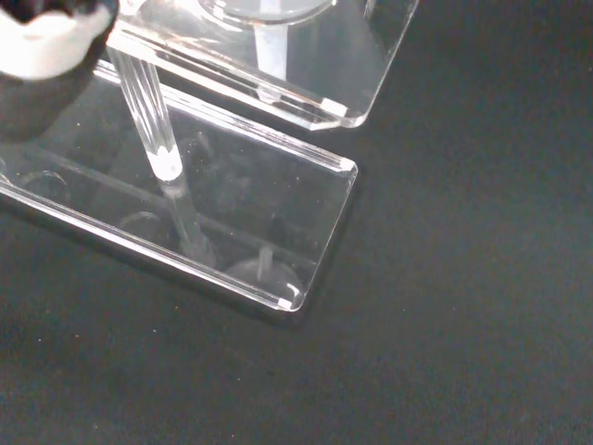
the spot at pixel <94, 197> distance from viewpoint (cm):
31.6
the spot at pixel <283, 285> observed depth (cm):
30.4
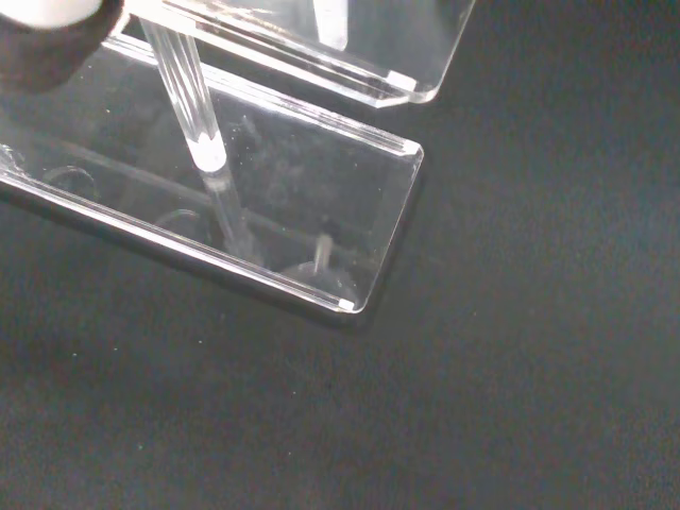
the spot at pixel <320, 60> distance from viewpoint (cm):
15.0
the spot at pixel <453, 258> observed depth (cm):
32.1
